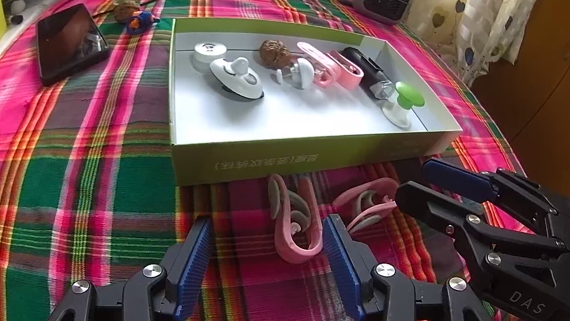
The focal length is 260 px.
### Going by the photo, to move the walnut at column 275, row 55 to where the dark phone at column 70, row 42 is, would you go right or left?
left

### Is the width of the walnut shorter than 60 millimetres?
yes

